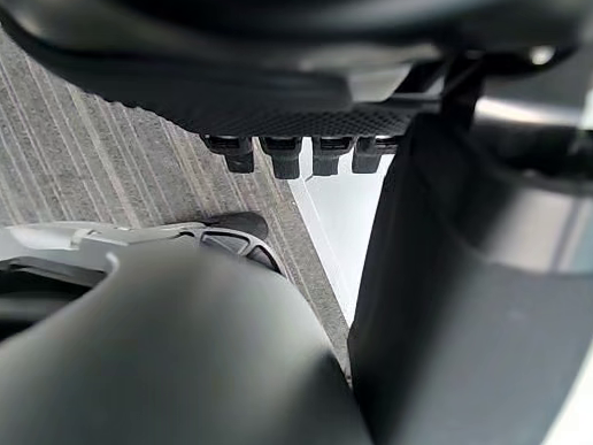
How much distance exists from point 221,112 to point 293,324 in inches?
2.05

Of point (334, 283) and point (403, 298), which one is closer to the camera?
point (403, 298)

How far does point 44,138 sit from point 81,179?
8.5 cm

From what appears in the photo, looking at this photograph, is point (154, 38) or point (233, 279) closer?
point (154, 38)

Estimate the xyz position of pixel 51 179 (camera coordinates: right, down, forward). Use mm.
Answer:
(-393, -68, 554)

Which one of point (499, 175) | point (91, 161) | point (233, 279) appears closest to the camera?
point (499, 175)

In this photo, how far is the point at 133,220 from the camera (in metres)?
0.578

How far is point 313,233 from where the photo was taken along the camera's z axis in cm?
61.9

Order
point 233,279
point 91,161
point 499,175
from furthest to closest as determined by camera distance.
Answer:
point 91,161, point 233,279, point 499,175

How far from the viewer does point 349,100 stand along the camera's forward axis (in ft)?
0.201

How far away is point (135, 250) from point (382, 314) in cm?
9.2

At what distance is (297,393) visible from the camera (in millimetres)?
64

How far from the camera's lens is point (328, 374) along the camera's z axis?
73 mm

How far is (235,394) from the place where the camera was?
0.198 ft

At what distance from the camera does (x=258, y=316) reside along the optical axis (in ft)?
0.264

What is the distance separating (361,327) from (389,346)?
0.011 m

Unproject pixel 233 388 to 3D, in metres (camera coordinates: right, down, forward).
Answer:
(-0.011, 0.030, 0.061)

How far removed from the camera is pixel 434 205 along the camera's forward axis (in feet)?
0.161

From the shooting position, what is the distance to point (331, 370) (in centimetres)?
7.5

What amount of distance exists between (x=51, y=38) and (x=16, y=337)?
5.8cm

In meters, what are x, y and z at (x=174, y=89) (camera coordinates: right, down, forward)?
(-0.022, -0.024, 0.062)

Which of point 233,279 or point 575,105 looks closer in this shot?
point 575,105

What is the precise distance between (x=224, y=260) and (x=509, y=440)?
82 mm
